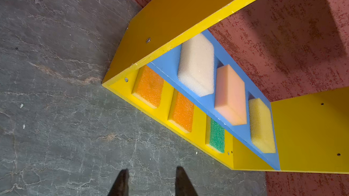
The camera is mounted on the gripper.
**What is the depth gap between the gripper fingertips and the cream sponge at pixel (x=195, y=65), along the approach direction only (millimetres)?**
About 223 millimetres along the axis.

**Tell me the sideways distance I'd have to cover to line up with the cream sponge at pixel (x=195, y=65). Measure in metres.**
It comes to 0.079 metres to the right.

